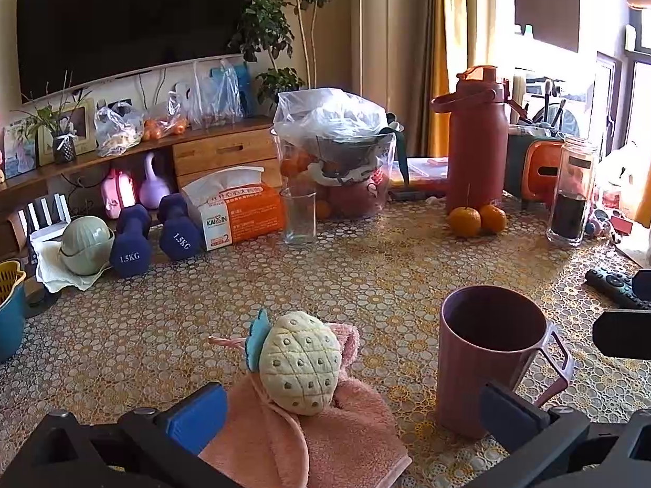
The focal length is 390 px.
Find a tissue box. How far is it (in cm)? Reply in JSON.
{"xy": [241, 210], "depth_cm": 55.9}
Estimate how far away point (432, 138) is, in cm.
163.6
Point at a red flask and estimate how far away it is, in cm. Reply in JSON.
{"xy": [477, 139], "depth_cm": 57.8}
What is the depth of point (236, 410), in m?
0.306
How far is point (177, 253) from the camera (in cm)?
53.0
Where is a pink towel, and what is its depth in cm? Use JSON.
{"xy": [317, 441], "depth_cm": 26.7}
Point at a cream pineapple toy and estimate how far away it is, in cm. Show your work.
Position in the image: (298, 362)
Endpoints: (245, 345), (337, 375)
Apparent span = √((337 - 245)² + (375 - 345)²) = 97 px
True span ≈ 7.3 cm
Depth = focal length · true span / apparent span = 390 · 7.3 / 97 = 29.4 cm
